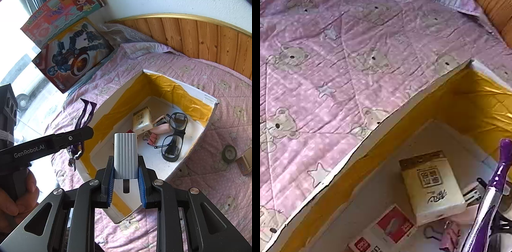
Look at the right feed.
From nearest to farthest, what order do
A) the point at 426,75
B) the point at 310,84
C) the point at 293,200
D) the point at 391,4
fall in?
the point at 293,200, the point at 310,84, the point at 426,75, the point at 391,4

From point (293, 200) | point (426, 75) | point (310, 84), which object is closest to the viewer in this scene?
point (293, 200)

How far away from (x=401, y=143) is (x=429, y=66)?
0.184 metres

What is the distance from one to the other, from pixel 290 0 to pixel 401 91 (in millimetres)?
270

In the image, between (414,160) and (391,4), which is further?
(391,4)

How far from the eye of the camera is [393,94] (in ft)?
1.354

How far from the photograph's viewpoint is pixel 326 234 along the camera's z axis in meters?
0.275

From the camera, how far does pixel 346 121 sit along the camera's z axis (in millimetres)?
365

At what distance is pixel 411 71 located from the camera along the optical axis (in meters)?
0.449

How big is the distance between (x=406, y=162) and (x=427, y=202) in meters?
0.056

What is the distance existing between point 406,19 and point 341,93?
8.93 inches

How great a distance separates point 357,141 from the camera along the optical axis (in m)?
0.351

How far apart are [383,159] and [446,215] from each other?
90 millimetres

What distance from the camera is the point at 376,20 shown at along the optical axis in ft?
1.632

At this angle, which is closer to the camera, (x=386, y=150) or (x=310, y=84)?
(x=386, y=150)

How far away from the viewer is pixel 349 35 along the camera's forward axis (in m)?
0.464

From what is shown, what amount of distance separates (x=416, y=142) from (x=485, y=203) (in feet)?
0.839

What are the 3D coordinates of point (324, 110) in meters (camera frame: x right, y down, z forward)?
(-0.079, -0.021, 0.365)

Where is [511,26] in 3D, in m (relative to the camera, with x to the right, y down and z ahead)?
(0.261, -0.232, 0.578)

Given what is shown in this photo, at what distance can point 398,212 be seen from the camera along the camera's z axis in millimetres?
291

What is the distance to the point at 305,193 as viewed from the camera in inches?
11.64

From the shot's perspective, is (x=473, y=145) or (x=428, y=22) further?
(x=428, y=22)

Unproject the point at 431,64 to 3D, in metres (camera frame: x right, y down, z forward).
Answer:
(0.071, -0.104, 0.473)
